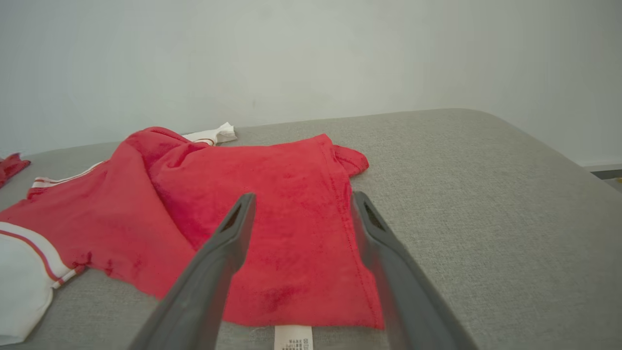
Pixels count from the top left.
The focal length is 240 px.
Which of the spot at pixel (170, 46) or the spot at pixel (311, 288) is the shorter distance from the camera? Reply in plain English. In this photo, of the spot at pixel (170, 46) and the spot at pixel (311, 288), the one closer to the camera is the spot at pixel (311, 288).
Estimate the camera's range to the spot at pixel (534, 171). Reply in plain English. The distance from the camera to the spot at pixel (534, 171) is 262 millimetres.
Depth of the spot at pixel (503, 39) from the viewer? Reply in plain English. The spot at pixel (503, 39) has a depth from the camera of 503 millimetres.
